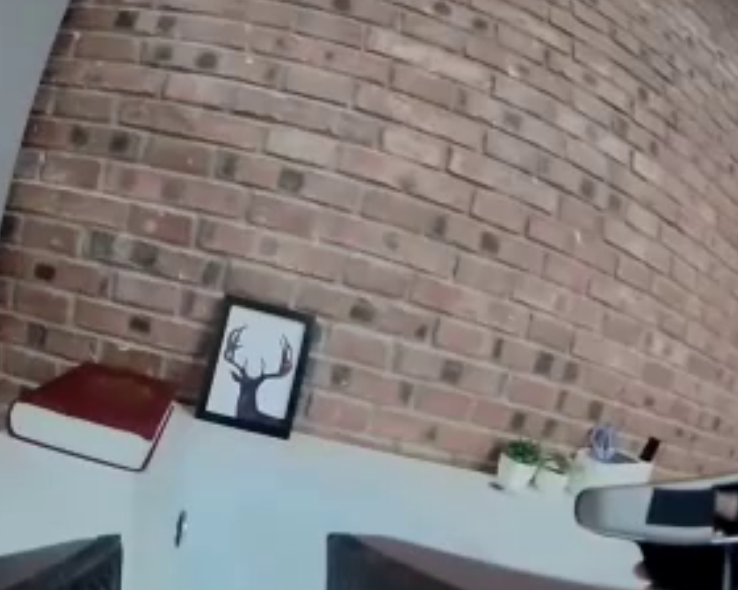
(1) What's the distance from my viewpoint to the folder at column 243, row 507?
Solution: 356mm
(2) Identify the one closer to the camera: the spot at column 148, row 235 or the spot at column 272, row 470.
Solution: the spot at column 272, row 470
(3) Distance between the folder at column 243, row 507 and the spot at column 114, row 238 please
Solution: 475mm
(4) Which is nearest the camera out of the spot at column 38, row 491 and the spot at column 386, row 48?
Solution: the spot at column 38, row 491
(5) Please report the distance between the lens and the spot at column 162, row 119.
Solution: 579mm
